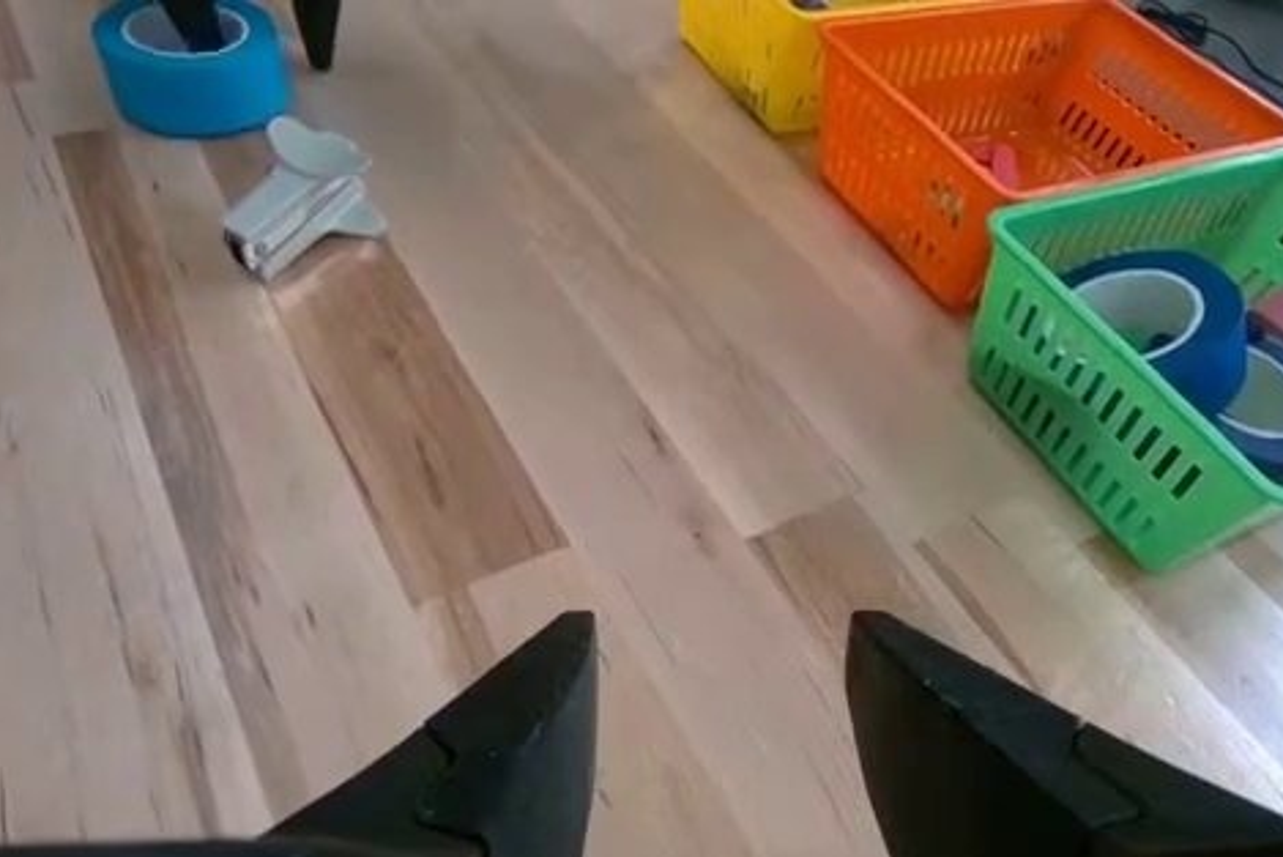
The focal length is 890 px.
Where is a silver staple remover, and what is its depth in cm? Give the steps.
Location: (310, 203)
Edge pixels: (226, 218), (368, 161)
Size in pixels = sqrt((368 - 226)**2 + (218 - 161)**2) = 153 px
True size ~ 4.7 cm
Depth = focal length * true size / size in pixels = 890 * 4.7 / 153 = 27.3 cm
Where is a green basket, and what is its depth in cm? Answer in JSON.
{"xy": [1270, 214], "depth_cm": 31.8}
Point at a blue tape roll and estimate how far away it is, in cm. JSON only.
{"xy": [212, 94], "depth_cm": 31.1}
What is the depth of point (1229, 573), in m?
0.263
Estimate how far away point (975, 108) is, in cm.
38.0
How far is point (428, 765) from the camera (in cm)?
6.8
